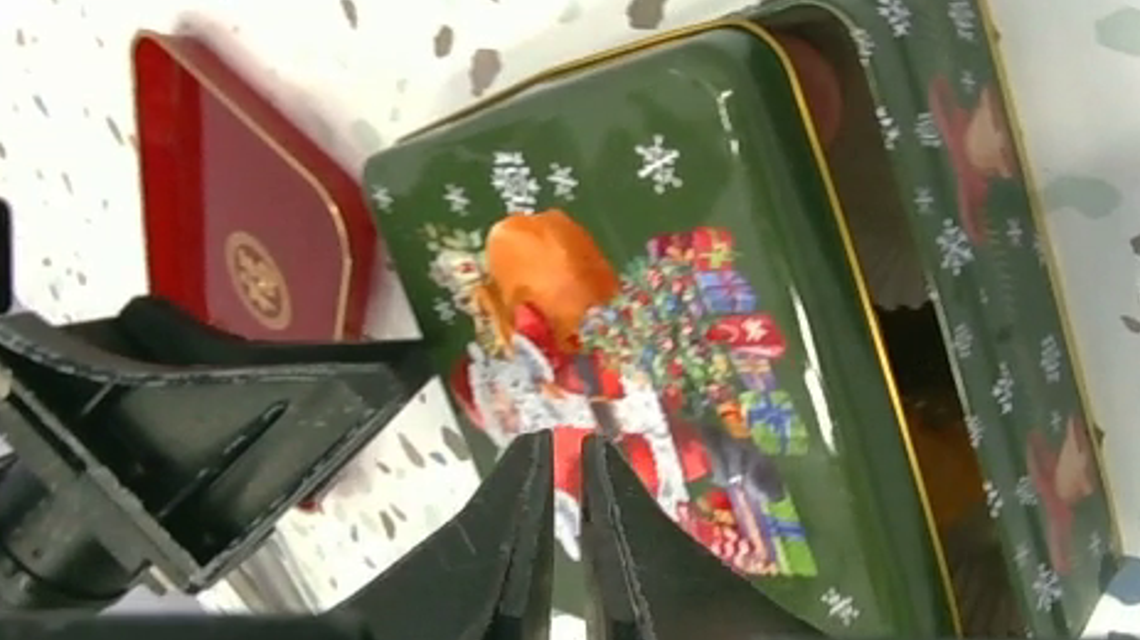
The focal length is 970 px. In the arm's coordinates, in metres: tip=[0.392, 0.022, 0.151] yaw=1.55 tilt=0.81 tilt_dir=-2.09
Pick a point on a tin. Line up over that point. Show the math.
Tin: pixel (737, 244)
Where the gripper would land: (809, 295)
Gap right in the image ~ -0.016 m
Gap up in the image ~ 0.007 m
Image right, in the arm's axes = (cos(yaw), sin(yaw)) = (cos(1.55), sin(1.55)) = (0.021, 1.000)
Image up, in the arm's axes = (-sin(yaw), cos(yaw)) = (-1.000, 0.021)
Move = gap right * image right + gap up * image up = -0.016 * (0.021, 1.000) + 0.007 * (-1.000, 0.021) = (-0.007, -0.016) m
Goal = tip + move = (0.392, 0.022) + (-0.007, -0.016) = (0.385, 0.006) m
Distance to move = sqrt((-0.007)**2 + (-0.016)**2) = 0.017 m
Already lined up (within 0.02 m)? 0.017 < 0.02, so yes
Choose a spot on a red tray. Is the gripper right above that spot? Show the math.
Red tray: pixel (254, 220)
Where the gripper would land: (809, 295)
Gap right in the image ~ -0.336 m
Gap up in the image ~ -0.100 m, ignoring height (the point only appears above the landing spot because of the viewpoint)
Image right, in the arm's axes = (cos(yaw), sin(yaw)) = (cos(1.55), sin(1.55)) = (0.021, 1.000)
Image up, in the arm's axes = (-sin(yaw), cos(yaw)) = (-1.000, 0.021)
Move = gap right * image right + gap up * image up = -0.336 * (0.021, 1.000) + (-0.100) * (-1.000, 0.021) = (0.093, -0.338) m
Goal = tip + move = (0.392, 0.022) + (0.093, -0.338) = (0.485, -0.316) m
Distance to move = sqrt(0.093**2 + (-0.338)**2) = 0.351 m
Lined up (within 0.02 m)? 0.351 >= 0.02, so no
